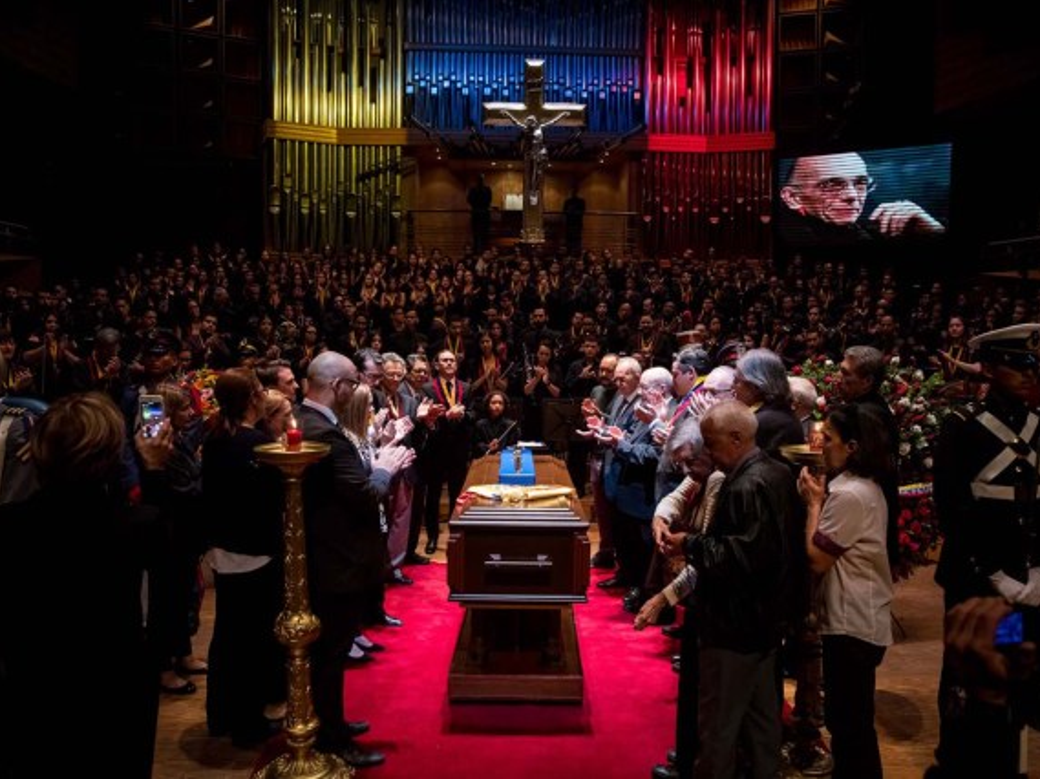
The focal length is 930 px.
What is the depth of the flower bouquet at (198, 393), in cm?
577.3
